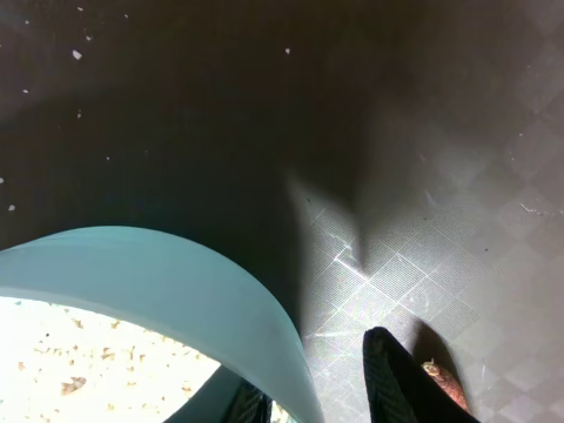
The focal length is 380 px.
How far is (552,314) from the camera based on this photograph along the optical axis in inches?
4.47

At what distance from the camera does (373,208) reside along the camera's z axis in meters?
0.104

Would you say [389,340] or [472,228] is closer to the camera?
[389,340]

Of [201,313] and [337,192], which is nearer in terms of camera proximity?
[201,313]

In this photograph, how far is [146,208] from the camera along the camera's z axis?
0.357 feet

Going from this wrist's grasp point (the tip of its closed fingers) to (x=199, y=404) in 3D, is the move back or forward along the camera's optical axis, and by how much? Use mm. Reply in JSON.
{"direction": "back", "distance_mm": 36}

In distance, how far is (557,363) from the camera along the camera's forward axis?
0.399ft

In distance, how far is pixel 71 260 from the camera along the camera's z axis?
0.261 ft

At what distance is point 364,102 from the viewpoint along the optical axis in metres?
0.092

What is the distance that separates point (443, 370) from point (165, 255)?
97 mm

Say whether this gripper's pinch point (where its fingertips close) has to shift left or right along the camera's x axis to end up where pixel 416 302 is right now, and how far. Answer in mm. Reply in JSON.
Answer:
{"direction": "right", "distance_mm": 34}

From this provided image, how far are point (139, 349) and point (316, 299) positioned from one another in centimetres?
5.3

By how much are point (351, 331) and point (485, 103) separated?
7.8 centimetres

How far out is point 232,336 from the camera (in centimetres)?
7.5

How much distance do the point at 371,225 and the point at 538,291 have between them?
2.28 inches

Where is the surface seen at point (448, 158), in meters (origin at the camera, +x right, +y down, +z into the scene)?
(0.043, -0.014, 0.096)

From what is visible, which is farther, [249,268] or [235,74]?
[249,268]

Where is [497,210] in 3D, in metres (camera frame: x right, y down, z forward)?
(0.060, 0.000, 0.101)

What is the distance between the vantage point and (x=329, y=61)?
0.293ft

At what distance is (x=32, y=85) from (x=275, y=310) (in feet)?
0.275

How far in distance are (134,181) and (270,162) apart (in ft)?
0.122

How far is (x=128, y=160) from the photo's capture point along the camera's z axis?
0.339 feet

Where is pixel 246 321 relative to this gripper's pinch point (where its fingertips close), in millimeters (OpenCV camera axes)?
(-15, -10, -10)

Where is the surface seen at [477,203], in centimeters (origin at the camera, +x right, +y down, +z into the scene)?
(5.4, -0.2, 10.1)

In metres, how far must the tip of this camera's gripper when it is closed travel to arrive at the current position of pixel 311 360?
0.036
